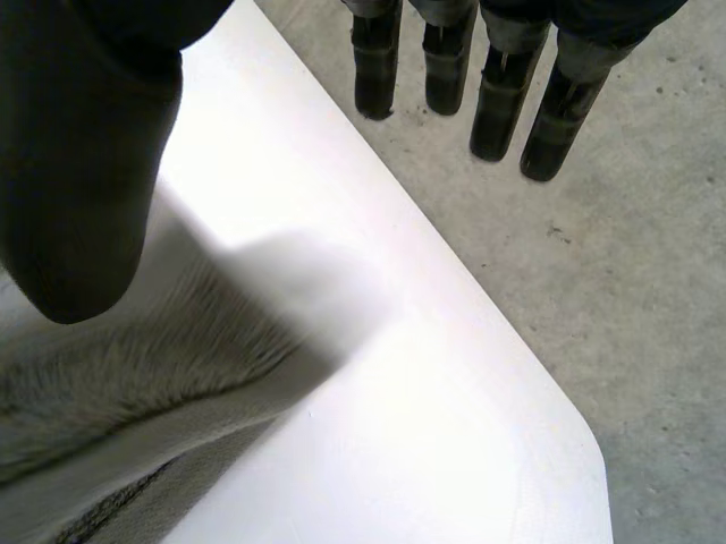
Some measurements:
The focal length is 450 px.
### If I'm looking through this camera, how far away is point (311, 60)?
56.3 cm

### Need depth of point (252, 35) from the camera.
50.7 cm

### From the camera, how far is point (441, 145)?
52.4 cm

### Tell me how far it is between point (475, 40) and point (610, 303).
32.3 cm

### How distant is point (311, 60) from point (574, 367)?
49.4 cm

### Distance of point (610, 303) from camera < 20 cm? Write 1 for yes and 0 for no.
0

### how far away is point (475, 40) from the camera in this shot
47.9 cm

